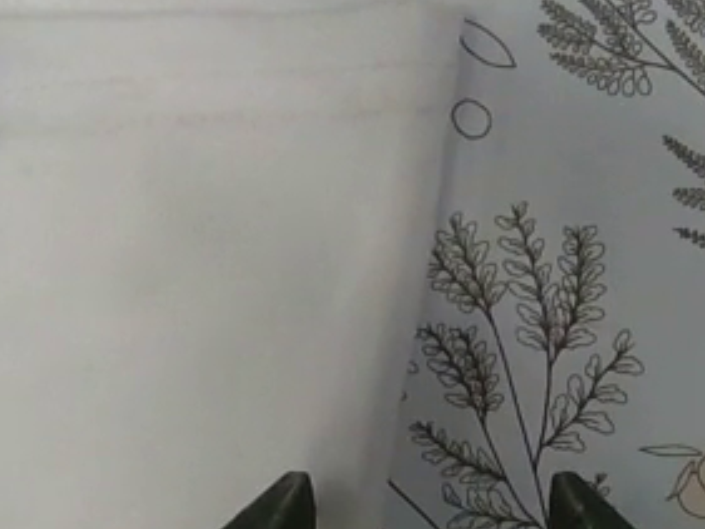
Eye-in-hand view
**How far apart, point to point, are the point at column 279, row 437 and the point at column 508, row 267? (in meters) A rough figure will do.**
0.05 m

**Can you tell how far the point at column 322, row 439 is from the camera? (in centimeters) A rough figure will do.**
17 cm

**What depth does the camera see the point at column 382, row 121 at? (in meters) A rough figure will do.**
0.16 m

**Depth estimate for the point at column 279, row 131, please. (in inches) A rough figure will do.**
6 in

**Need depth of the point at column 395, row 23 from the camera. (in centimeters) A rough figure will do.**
16 cm

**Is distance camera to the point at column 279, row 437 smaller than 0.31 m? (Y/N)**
Y

